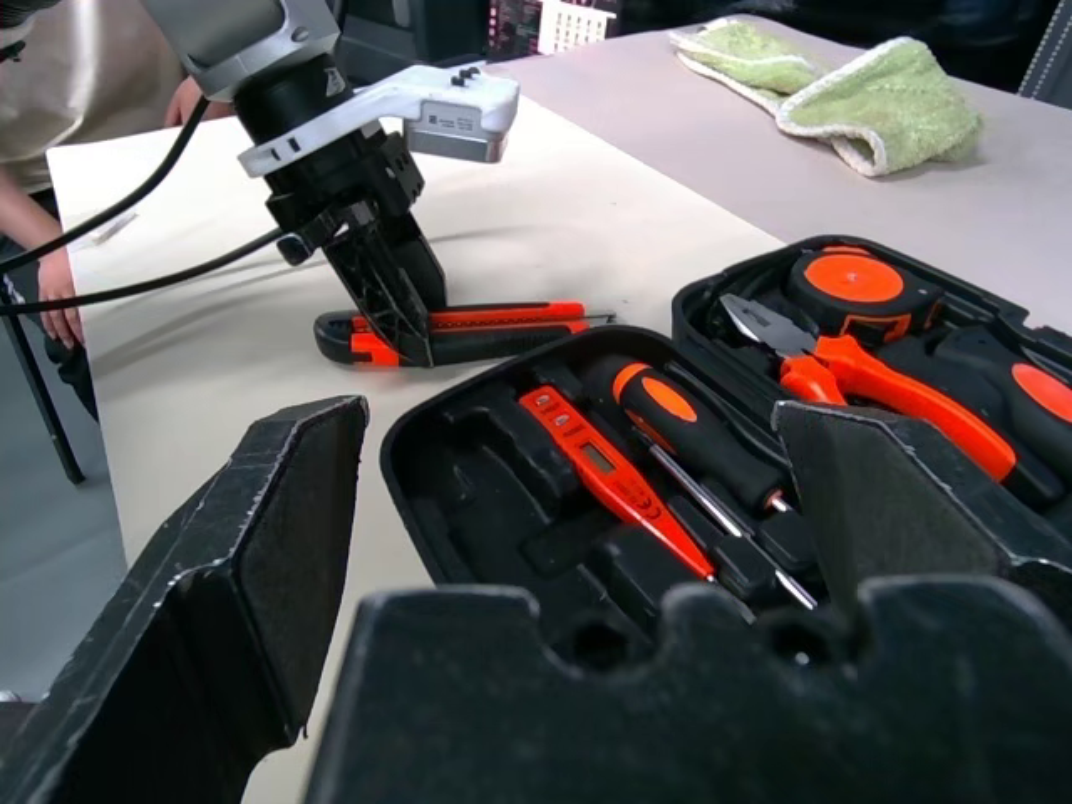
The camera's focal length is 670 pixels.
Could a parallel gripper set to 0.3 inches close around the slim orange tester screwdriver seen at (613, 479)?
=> No.
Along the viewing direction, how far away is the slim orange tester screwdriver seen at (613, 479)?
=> 9.6 inches.
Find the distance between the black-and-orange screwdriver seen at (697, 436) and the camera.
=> 10.1 inches.
